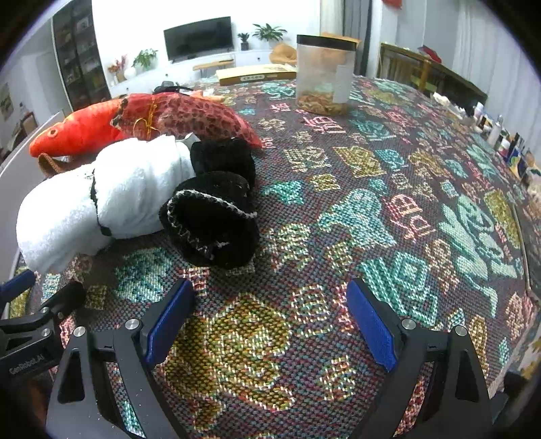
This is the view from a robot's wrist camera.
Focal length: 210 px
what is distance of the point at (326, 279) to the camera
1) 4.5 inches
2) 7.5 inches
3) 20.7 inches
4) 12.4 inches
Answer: 1) 4.5 inches
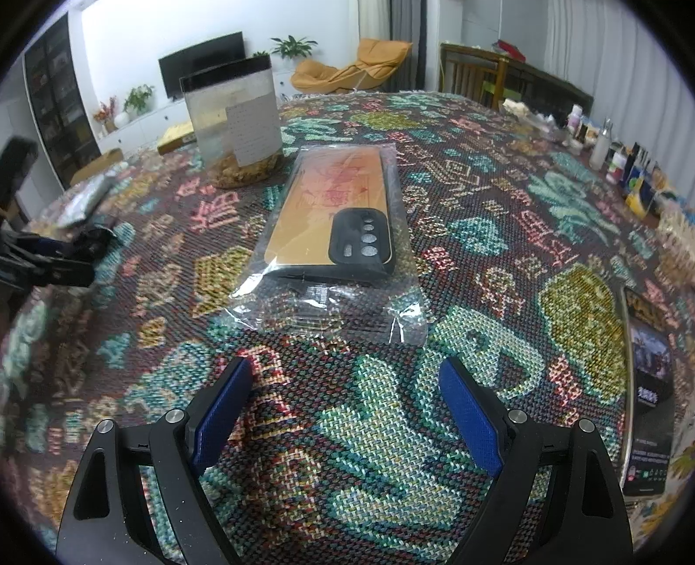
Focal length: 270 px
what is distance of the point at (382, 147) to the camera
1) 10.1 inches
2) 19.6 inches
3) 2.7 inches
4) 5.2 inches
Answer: 1) 10.1 inches
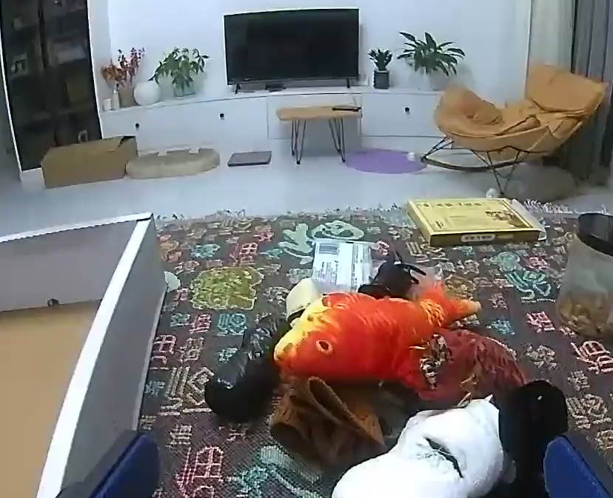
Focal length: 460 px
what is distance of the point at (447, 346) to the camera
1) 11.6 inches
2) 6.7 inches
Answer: 1) 11.6 inches
